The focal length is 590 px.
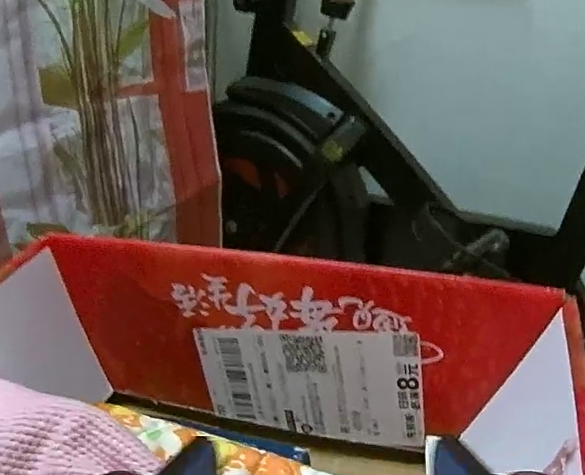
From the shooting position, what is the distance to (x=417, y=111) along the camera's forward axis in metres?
1.164

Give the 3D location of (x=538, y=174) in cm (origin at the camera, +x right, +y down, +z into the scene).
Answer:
(46.7, -13.0, 106.4)

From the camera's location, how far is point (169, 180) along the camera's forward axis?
0.923m

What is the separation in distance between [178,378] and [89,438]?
12.9 centimetres

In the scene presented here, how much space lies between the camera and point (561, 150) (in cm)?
102.3

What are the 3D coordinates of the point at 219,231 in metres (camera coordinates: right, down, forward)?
(-0.130, -0.012, 1.050)

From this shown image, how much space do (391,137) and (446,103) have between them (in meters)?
0.260

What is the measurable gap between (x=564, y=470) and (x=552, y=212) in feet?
3.248

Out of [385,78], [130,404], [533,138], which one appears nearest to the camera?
[130,404]

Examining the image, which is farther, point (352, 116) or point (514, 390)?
point (352, 116)

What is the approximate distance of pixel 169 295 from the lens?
33.6cm

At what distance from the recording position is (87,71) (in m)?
0.758

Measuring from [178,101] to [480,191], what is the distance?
2.016ft

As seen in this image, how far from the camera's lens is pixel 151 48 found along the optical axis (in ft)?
2.728

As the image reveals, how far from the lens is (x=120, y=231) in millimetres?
871

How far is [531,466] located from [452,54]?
100.3 cm

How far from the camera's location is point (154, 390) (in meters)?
0.371

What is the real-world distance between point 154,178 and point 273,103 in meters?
0.245

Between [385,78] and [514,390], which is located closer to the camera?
[514,390]

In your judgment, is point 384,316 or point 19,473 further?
point 384,316

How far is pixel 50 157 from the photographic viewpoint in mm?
745

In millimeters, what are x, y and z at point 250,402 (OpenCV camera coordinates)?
(-26, 99, 347)

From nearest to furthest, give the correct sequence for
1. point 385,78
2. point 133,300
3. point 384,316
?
point 384,316 → point 133,300 → point 385,78
